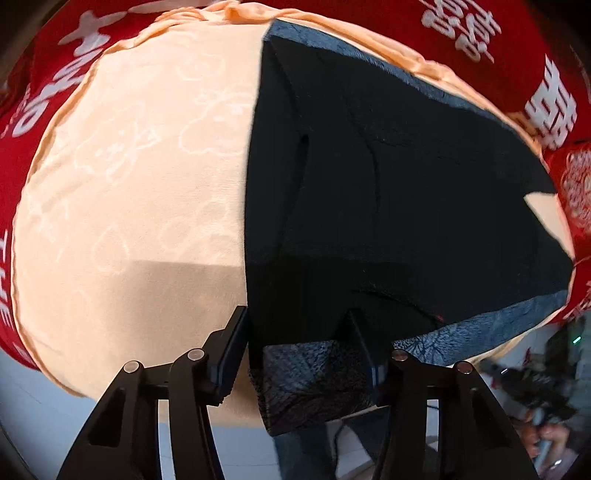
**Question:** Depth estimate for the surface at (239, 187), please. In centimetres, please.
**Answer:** The surface at (239, 187) sits about 13.1 centimetres away.

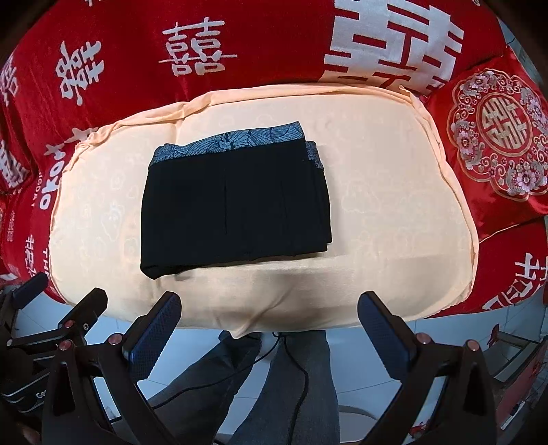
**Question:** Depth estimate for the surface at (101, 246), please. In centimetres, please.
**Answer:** The surface at (101, 246) sits about 36.1 centimetres away.

